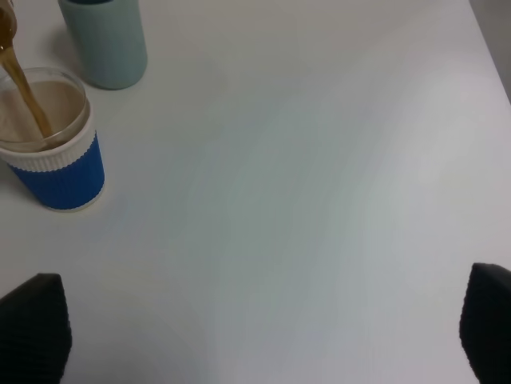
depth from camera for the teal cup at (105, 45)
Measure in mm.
414 mm.

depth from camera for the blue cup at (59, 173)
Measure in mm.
336 mm.

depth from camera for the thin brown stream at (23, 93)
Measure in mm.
312 mm.

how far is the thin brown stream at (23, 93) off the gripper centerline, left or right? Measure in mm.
152 mm to the left.

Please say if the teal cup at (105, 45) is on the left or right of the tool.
Left.

